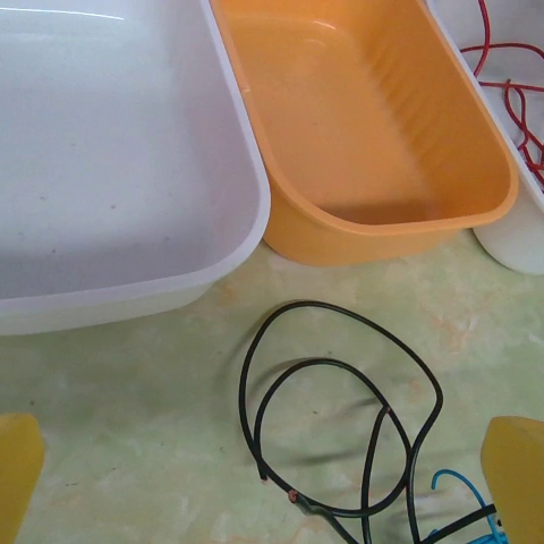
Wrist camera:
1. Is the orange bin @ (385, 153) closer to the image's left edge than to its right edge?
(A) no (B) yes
(A) no
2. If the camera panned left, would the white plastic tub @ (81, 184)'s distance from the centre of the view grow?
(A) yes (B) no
(B) no
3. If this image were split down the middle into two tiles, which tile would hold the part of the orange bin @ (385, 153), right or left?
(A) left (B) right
(B) right
